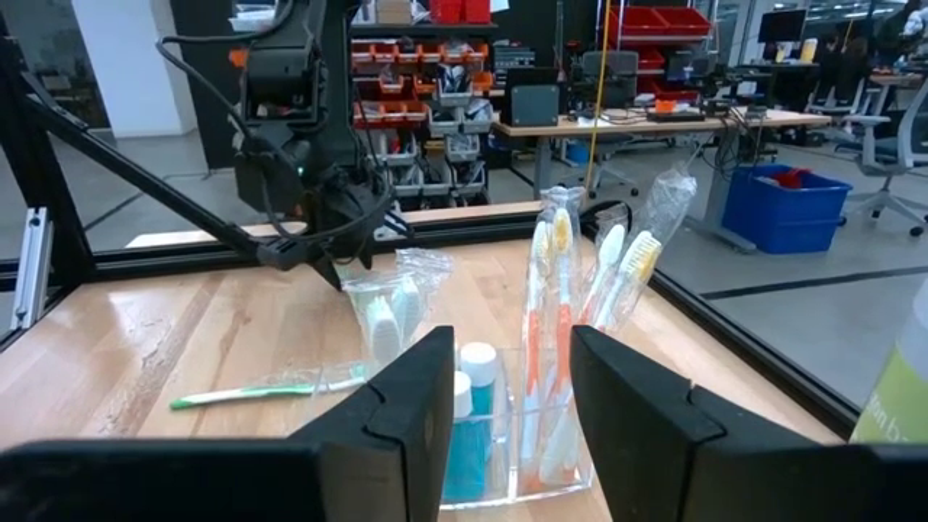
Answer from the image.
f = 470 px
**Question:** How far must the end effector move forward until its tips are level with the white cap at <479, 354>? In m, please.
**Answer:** Around 0.169 m

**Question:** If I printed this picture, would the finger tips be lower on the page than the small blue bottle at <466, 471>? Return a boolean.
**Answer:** False

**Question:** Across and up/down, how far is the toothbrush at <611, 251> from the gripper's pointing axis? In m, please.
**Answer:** 0.089 m right; 0.052 m down

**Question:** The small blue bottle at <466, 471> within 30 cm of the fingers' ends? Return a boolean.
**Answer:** True

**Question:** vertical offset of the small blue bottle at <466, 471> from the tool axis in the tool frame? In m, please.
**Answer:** 0.174 m down

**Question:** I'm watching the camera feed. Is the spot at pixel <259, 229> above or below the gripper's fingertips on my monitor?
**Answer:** Above

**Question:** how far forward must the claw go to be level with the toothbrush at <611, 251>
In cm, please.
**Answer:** Around 21.5 cm

